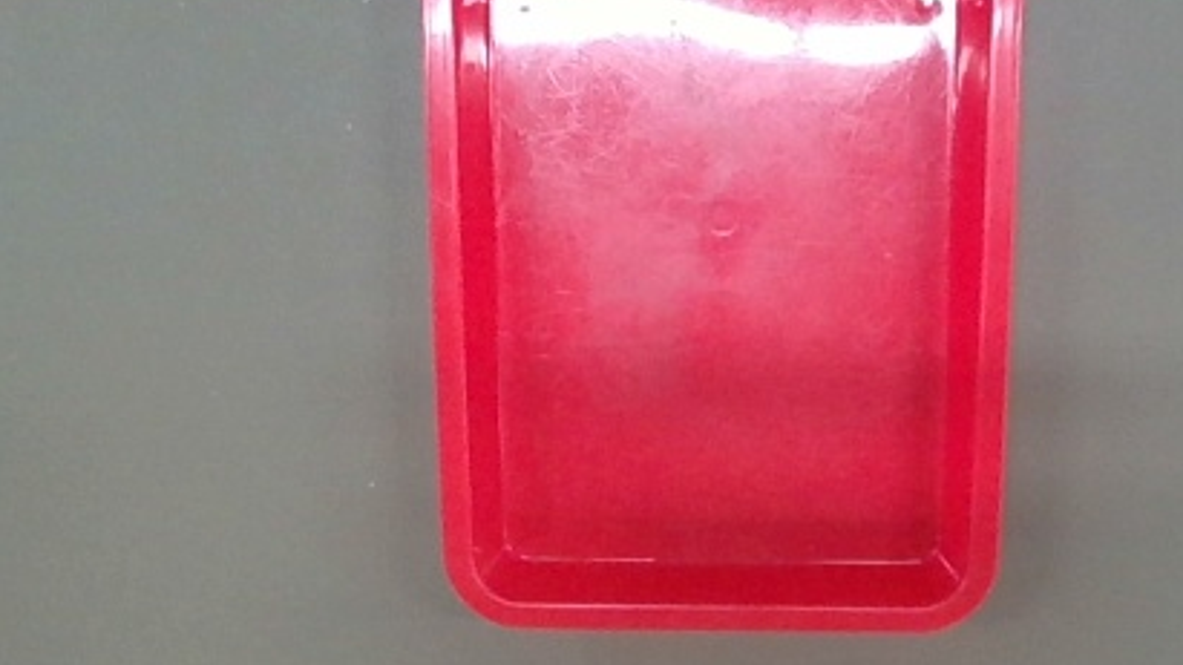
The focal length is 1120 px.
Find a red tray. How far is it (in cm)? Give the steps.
Pixel: (726, 125)
Opposite edges: (436, 269), (1008, 269)
Size in pixels = 1008 - 436 = 572 px
Real size: about 26.1 cm
Depth = focal length * real size / size in pixels = 1120 * 26.1 / 572 = 51.1 cm
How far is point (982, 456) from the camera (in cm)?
52.0
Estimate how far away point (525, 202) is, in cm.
53.1
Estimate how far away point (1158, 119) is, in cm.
52.0
